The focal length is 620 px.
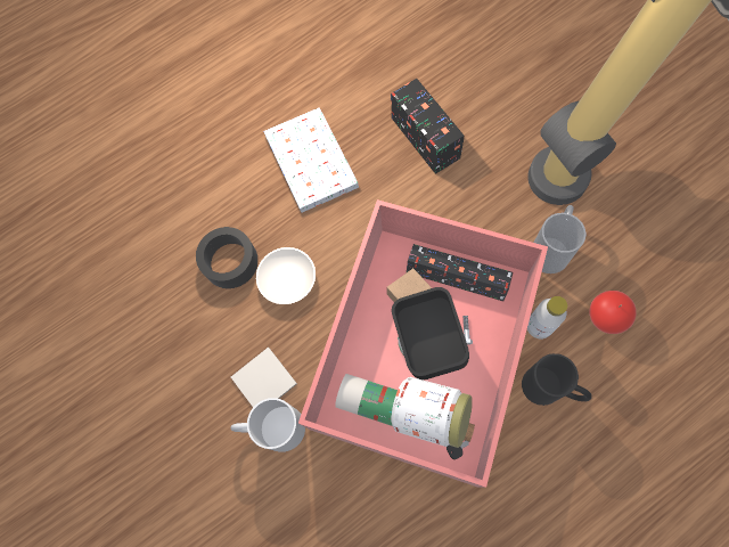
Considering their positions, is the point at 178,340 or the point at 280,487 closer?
the point at 280,487

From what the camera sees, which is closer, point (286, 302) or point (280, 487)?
point (280, 487)

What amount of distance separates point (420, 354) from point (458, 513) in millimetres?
267

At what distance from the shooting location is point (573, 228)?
1.089 meters

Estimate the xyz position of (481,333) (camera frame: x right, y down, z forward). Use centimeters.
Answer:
(21.0, 10.7, 111.5)

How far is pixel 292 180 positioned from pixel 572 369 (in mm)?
622

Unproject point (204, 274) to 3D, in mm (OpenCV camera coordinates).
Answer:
(-292, 1, 1135)

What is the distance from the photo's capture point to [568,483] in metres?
1.029

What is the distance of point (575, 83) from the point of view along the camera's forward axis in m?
1.272

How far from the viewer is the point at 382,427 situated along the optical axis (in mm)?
1072

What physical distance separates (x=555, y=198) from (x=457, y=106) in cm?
28.3

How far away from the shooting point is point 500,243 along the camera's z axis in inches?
41.97

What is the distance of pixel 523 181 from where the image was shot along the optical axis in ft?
3.966

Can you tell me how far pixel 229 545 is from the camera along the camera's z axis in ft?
3.377

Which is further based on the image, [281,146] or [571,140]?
[281,146]

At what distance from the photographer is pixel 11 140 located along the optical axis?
1.309 m

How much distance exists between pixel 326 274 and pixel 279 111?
0.375 metres
